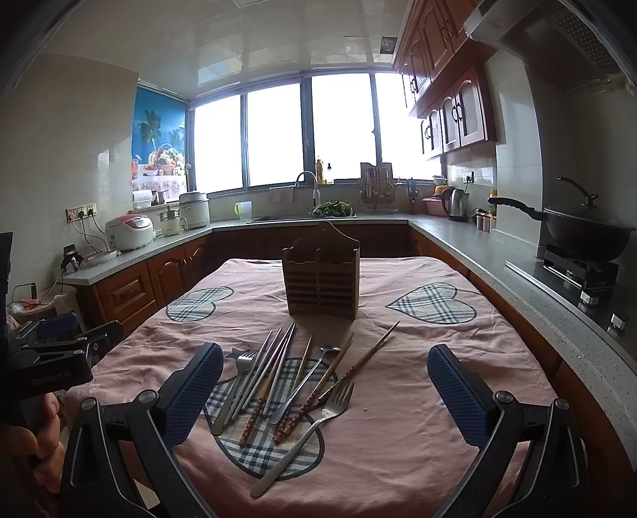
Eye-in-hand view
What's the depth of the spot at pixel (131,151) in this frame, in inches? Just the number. 51.4
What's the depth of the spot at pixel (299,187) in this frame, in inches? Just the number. 81.7
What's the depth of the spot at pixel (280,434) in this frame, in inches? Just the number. 9.1
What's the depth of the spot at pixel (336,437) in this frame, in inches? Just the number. 9.0
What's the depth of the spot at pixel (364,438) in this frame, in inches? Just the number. 8.8
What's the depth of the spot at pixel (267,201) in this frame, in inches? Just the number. 85.0
